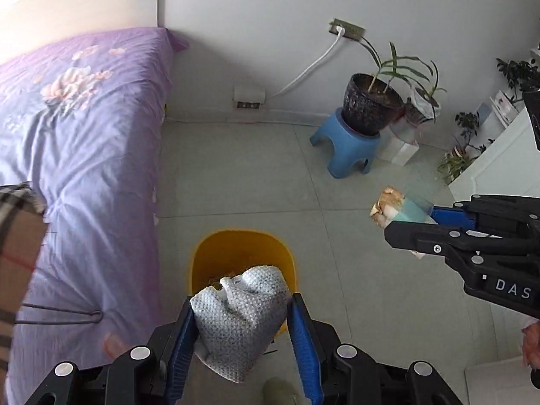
Where would the flattened wrapper land, bottom or top, once the image is given a quarter-turn clockwise?
[A] top
[B] bottom
B
Which word should not go in the gap of 'in real life, the crumpled white-grey cloth wad is ___ than the dark plant pot near (369, 102)', bigger or smaller?
[A] smaller
[B] bigger
B
To shift the view from the crumpled white-grey cloth wad toward the flattened wrapper, should the camera pan right or left?
[A] left
[B] right
B
